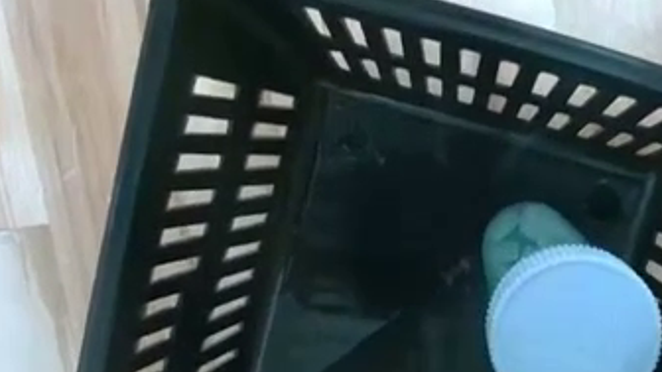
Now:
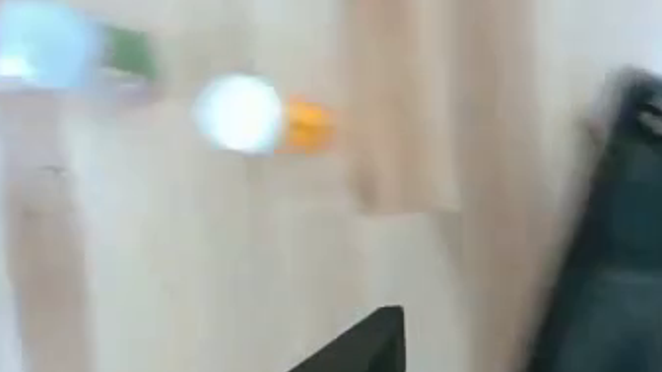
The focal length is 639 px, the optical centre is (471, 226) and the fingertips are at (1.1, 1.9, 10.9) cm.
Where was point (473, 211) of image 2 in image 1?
[71, 218]
